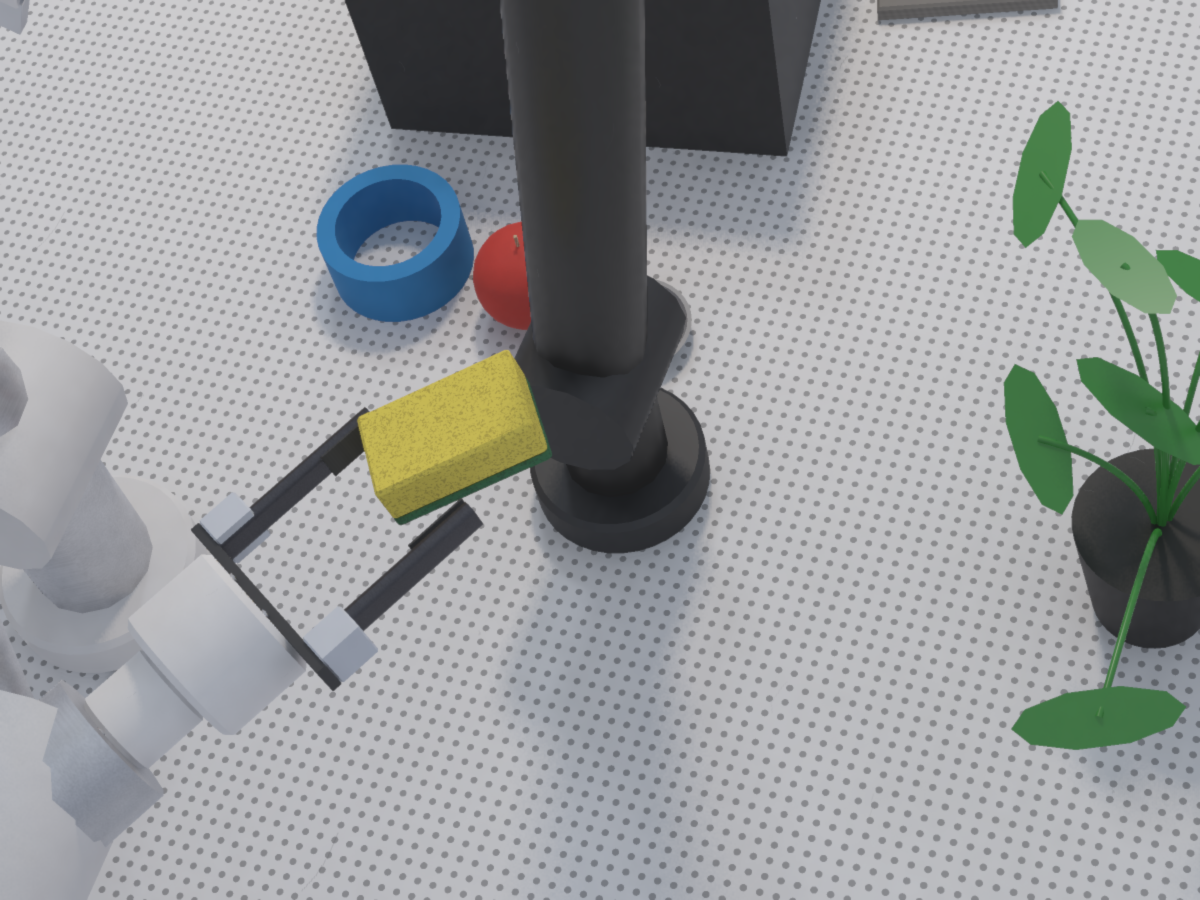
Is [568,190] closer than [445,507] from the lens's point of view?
Yes

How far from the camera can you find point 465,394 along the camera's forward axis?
107.4cm

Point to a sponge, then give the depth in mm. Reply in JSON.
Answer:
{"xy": [453, 438], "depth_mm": 1059}

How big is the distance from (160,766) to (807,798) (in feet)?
1.329

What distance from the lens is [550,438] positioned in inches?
48.82

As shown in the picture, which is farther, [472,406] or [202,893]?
[202,893]

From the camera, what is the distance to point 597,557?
1331mm

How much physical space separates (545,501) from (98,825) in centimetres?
40.1

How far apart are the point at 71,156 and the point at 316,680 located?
1.677 ft

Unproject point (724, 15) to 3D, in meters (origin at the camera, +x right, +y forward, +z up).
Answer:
(0.082, 1.367, 0.286)

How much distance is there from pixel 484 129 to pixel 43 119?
35.8cm

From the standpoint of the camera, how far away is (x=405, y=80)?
1498mm

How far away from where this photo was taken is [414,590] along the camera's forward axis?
133.9cm

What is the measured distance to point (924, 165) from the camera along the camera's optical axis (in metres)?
1.456

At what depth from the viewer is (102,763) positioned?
1.006 m

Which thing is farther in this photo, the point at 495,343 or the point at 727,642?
the point at 495,343

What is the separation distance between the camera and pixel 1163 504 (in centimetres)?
116.0

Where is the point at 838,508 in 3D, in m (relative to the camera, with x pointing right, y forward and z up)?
(0.152, 1.322, -0.037)
